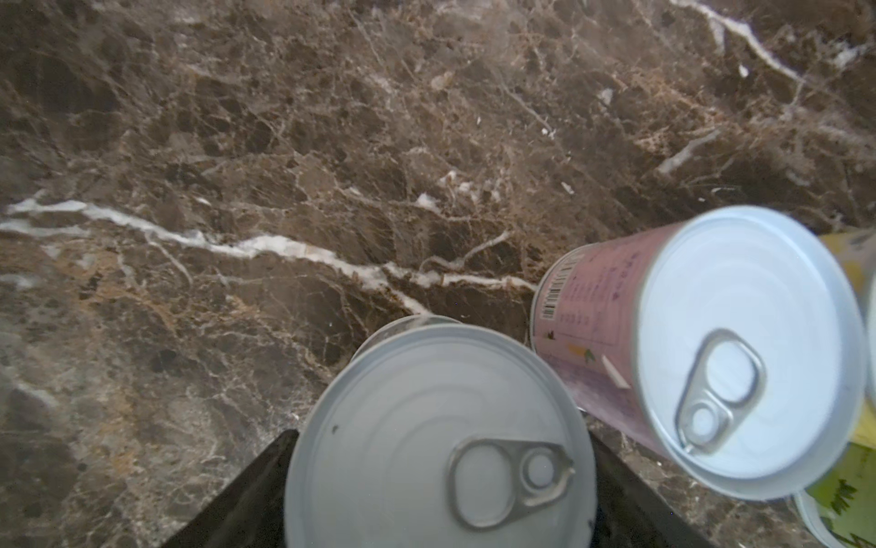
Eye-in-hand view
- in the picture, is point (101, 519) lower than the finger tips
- Yes
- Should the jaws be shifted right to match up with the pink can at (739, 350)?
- Yes
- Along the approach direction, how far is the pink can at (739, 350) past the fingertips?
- About 0.6 centimeters
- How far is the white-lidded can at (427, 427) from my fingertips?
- About 2.5 centimeters
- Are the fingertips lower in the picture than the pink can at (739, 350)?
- Yes
